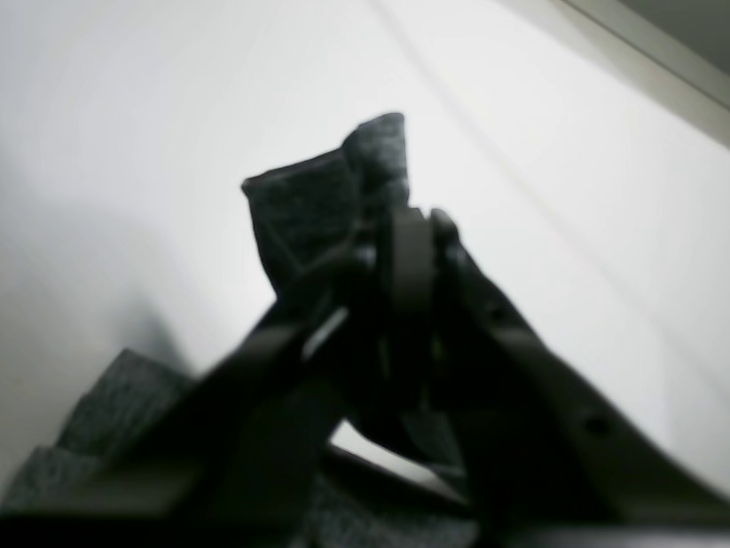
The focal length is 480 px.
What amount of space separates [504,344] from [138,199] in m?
0.233

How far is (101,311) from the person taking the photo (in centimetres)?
23.3

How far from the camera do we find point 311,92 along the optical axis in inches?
12.60

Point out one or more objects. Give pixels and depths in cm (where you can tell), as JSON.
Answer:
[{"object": "grey t-shirt", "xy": [323, 202]}, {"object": "counter", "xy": [40, 123], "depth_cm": 25.6}]

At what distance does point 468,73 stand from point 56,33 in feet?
0.910

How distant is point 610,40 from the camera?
47.5cm

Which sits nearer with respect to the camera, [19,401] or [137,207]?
[19,401]

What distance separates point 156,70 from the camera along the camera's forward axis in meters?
0.289

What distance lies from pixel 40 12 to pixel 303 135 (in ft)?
0.523

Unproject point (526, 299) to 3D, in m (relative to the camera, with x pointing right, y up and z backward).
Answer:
(0.109, -0.017, -0.319)

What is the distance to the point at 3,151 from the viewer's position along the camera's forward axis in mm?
245

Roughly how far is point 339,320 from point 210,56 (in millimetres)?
274

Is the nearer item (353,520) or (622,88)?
(353,520)

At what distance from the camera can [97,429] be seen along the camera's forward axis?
21.3 centimetres

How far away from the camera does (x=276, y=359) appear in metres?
0.077

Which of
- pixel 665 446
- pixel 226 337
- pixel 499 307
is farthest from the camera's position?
pixel 665 446

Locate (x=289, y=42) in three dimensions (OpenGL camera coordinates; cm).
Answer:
(-5.1, 15.8, -33.0)

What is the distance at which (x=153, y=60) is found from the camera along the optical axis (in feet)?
0.954
